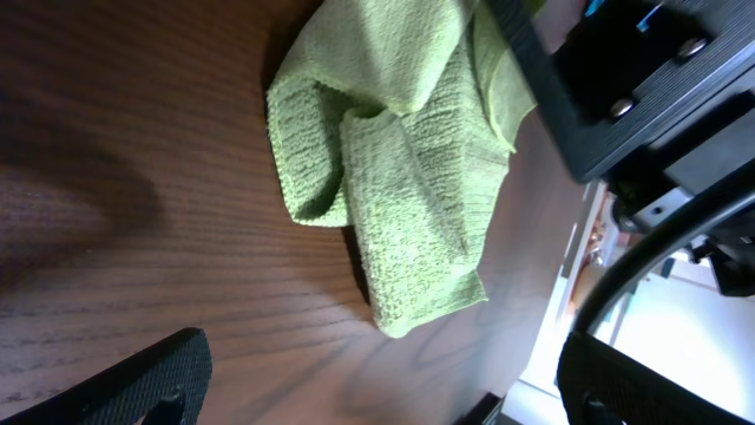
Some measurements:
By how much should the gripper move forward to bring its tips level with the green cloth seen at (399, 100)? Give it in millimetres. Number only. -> 90
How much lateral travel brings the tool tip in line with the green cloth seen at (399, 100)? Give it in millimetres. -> 8 to the right
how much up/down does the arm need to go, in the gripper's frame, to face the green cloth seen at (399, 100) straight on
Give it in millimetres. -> 45 up
